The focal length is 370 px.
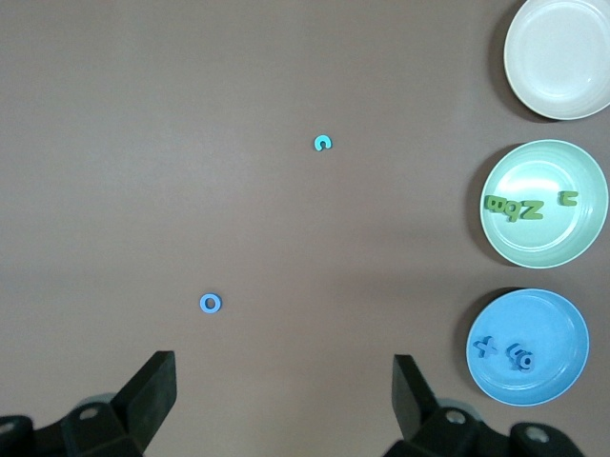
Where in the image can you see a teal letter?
(322, 142)

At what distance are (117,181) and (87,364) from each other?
1.014 feet

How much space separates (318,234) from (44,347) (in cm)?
49.1

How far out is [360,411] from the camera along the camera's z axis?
624 mm

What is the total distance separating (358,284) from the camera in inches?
23.63

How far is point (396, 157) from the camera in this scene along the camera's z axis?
1.896 ft

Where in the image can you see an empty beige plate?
(559, 56)

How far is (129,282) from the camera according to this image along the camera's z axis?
595 mm

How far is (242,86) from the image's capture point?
563 mm

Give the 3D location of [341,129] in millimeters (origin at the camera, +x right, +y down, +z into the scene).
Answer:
(52, -159, 572)

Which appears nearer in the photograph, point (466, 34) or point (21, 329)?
point (466, 34)

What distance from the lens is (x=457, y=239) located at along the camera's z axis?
0.594 m

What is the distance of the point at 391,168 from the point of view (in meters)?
0.580

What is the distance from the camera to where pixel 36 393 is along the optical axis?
613mm

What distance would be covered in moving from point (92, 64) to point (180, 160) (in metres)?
0.194

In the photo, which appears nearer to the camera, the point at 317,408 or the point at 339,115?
the point at 339,115

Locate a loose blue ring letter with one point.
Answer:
(211, 302)

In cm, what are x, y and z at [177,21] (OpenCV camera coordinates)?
(-19.6, -31.8, 55.1)

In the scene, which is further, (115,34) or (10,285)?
(10,285)

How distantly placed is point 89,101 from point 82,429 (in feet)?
1.950
